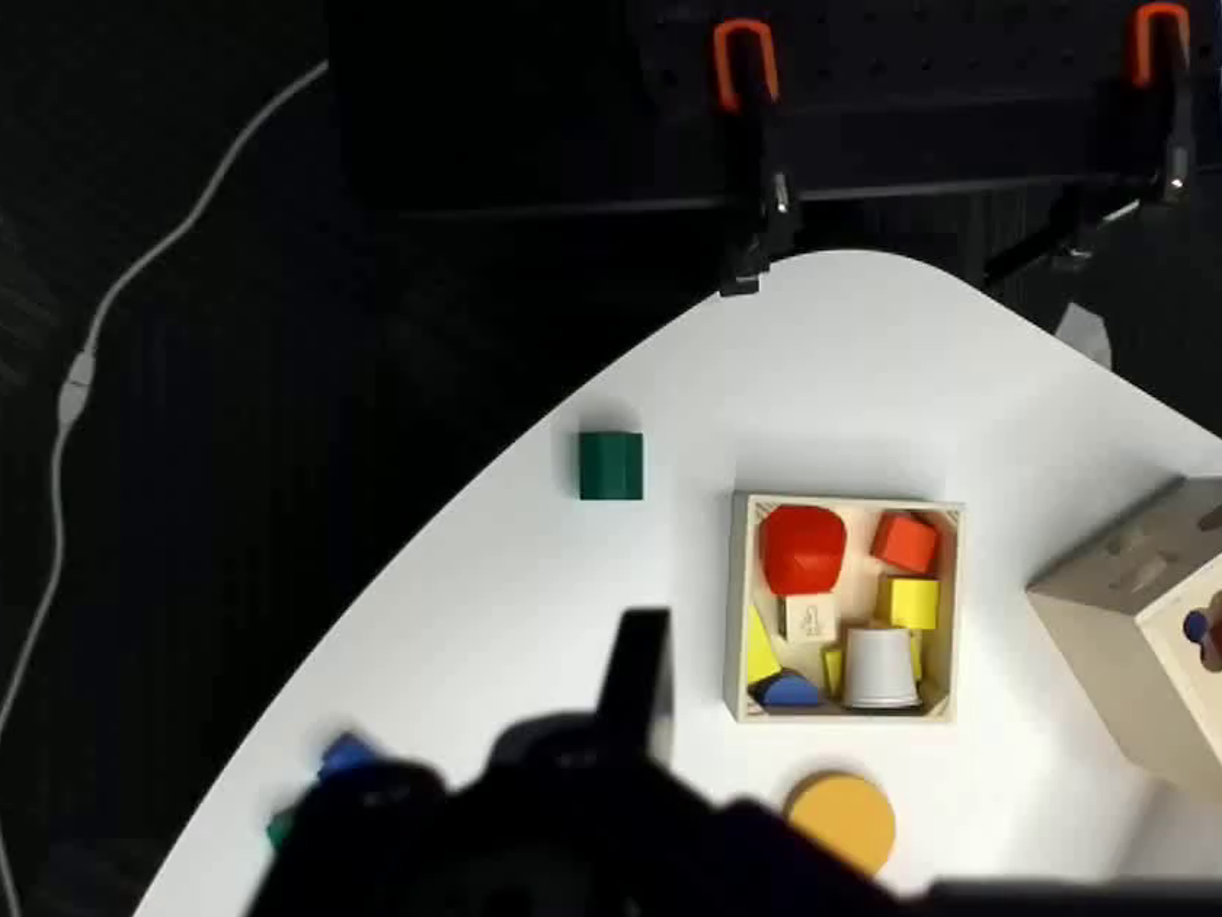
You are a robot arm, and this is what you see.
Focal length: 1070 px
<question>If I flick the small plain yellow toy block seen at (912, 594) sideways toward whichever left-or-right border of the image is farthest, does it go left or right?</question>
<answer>left</answer>
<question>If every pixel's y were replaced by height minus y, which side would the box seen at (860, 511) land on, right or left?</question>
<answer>right</answer>
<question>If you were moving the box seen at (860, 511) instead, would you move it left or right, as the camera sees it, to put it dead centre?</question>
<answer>left</answer>
